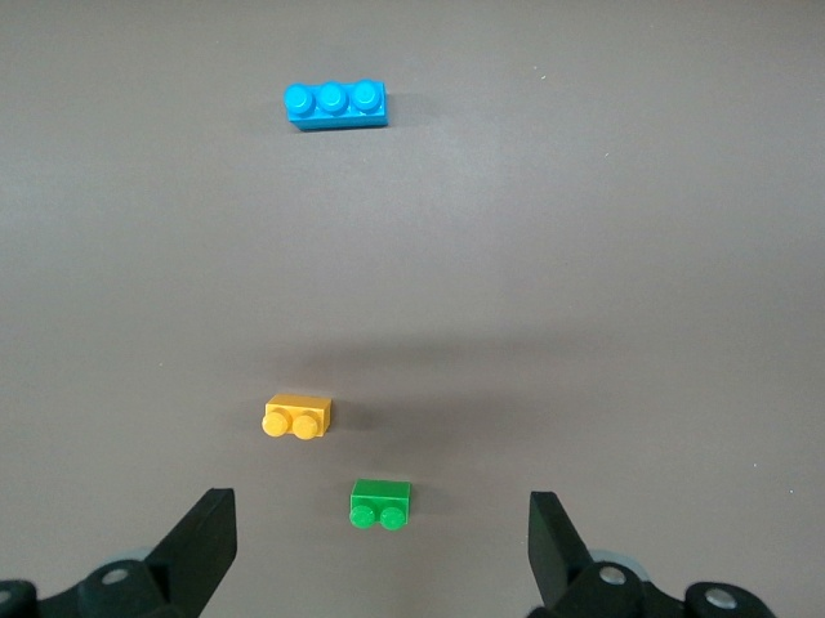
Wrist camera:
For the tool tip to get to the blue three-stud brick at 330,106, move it 2.7 in to the left, 9.0 in up and 12.5 in forward.
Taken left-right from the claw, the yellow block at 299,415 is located 4.4 in to the left.
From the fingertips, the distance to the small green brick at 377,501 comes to 15.5 in.
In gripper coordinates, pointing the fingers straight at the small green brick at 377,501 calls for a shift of 1.3 in to the left and 6.7 in down.
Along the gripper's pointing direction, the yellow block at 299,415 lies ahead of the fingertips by 13.6 in.
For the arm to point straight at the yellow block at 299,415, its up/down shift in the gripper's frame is 2.9 in down.
